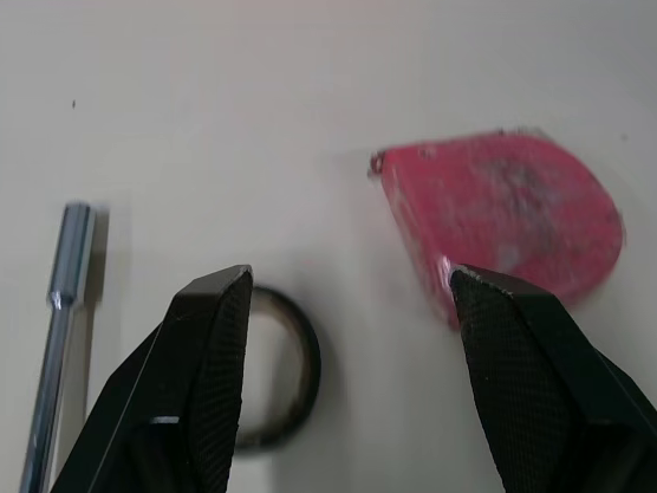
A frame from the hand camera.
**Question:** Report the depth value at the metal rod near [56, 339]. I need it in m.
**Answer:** About 0.116 m.

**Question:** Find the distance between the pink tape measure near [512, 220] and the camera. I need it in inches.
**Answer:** About 5.1 in.

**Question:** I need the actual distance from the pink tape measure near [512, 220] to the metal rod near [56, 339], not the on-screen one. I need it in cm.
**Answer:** About 12.6 cm.

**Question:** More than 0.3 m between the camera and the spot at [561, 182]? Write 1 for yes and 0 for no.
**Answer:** 0

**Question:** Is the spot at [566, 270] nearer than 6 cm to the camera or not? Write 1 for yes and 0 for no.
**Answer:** 0

